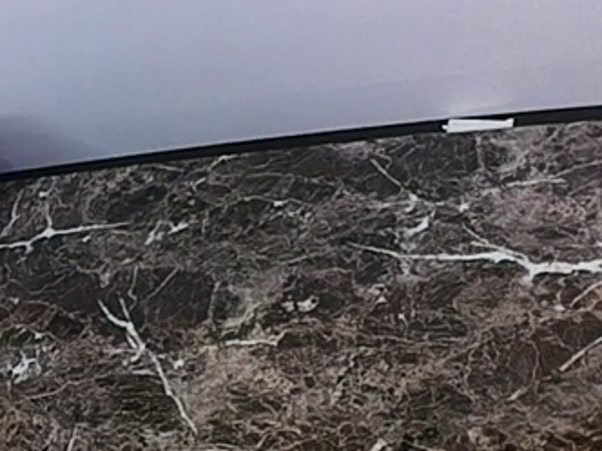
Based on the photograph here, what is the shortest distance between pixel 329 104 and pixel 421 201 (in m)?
0.141

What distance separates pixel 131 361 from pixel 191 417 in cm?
8.0

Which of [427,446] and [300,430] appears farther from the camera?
[300,430]

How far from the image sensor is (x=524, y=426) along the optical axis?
0.364 m

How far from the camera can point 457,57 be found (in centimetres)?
51.1

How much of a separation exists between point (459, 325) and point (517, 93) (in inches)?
9.14

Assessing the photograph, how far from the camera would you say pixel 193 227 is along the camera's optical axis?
55.5 cm

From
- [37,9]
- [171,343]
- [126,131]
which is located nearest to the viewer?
[171,343]

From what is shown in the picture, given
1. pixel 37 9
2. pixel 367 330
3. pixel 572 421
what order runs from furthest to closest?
pixel 37 9, pixel 367 330, pixel 572 421

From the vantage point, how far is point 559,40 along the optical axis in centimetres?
48.0

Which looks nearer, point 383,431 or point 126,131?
point 383,431

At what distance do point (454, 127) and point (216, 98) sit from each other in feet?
0.748

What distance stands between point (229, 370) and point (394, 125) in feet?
0.914

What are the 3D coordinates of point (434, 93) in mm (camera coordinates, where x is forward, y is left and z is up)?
(548, -122, 118)

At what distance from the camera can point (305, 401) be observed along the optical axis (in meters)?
0.421

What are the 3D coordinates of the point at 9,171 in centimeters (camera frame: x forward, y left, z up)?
(73.9, 37.5, 7.0)

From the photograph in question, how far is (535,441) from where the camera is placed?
355mm

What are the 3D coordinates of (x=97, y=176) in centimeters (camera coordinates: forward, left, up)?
(64.7, 22.1, 5.3)

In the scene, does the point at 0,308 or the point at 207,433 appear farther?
the point at 0,308

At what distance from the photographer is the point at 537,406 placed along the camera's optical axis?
36.8 cm

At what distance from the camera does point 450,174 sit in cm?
50.7

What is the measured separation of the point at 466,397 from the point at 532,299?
84 millimetres

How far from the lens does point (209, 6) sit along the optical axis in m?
0.505
